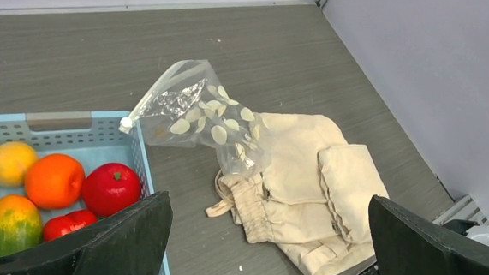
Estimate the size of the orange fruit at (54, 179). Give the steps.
Actual size ≈ 7.5 cm
Endpoints: (54, 153), (54, 208)
Apparent size = 208 - 153 = 55 px
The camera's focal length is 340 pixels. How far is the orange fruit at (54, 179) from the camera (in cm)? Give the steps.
Depth = focal length * actual size / apparent size = 340 * 7.5 / 55 = 46.4 cm
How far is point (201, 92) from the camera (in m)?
0.542
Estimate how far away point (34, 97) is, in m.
0.549
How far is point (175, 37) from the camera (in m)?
0.735
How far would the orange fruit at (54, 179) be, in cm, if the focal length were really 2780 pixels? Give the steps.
Depth = focal length * actual size / apparent size = 2780 * 7.5 / 55 = 379.1 cm
